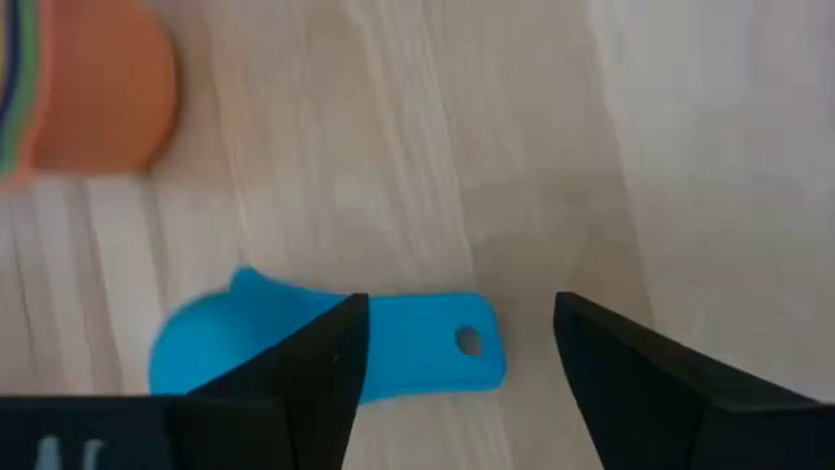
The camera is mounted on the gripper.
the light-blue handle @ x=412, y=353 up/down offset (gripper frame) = Down: 0.023 m
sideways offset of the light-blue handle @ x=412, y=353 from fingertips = Left: 0.013 m
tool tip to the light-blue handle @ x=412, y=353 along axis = 0.013 m
